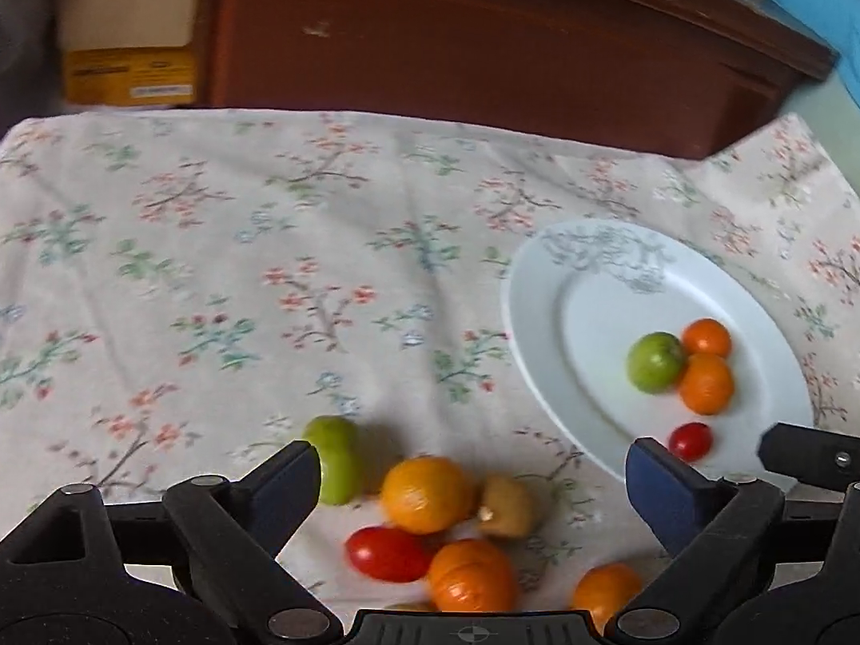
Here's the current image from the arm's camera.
Along the image's vertical axis, the white plate at (591, 285) is displaced from the red cherry tomato at (689, 440) in this direction: up.
Going from the green fruit at (654, 365) to the white plate at (591, 285) in camera left/right, up/down and forward/back terms: 2 centimeters to the left, 4 centimeters up and 6 centimeters forward.
For the red cherry tomato at (689, 440) to be centred across the width of the image, it must move to the left.
